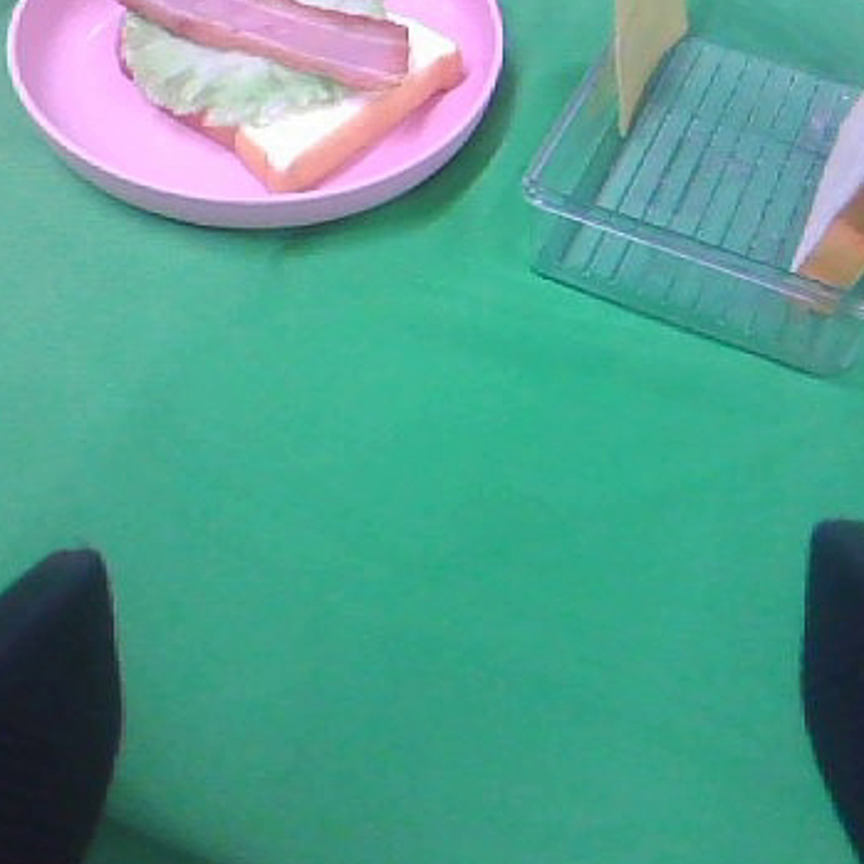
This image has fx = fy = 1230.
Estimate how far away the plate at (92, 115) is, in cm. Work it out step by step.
Real size ~ 20.0 cm
Edges: (8, 59), (501, 59)
Apparent size = 501 - 8 = 493 px
Distance from the camera = focal length * real size / apparent size = 1230 * 20.0 / 493 = 49.9 cm
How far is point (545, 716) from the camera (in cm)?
36.3
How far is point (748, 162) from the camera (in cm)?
52.4
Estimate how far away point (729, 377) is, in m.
0.448
